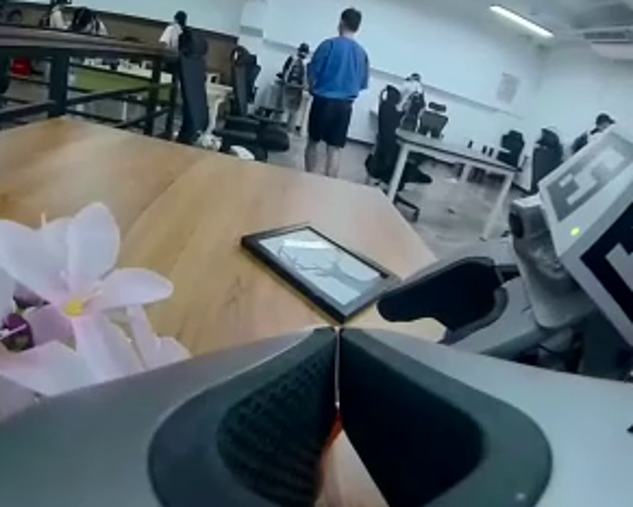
- How much extra depth does the surface at (436, 62) have over the surface at (449, 244), in m?
- Approx. 2.15 m.
- Which has the larger depth value, the surface at (72, 149) or the surface at (612, 55)?
- The surface at (612, 55).
- which of the surface at (344, 379) and the surface at (425, 218) does the camera see from farther away
- The surface at (425, 218).
- distance camera the surface at (42, 283)
(Unit: m)
- Approx. 0.10 m.
- What's the distance between the surface at (425, 218) and the surface at (72, 149), in m?
- Approx. 3.17 m.
- The surface at (612, 55) is how far from the surface at (344, 379), in m?
- Approx. 6.79 m.
- Now find how far the surface at (42, 283) is from the surface at (449, 244). (Unit: m)
- Approx. 2.99 m.
